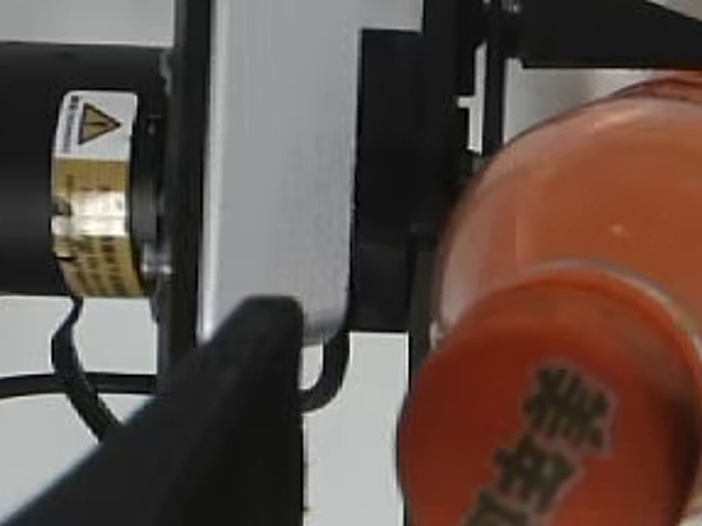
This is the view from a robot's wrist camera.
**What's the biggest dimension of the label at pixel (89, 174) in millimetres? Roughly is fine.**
Roughly 42 mm

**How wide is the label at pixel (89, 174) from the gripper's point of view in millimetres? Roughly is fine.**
Roughly 15 mm

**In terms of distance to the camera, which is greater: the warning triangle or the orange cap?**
The warning triangle

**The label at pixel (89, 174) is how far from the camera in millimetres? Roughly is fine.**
Roughly 237 mm

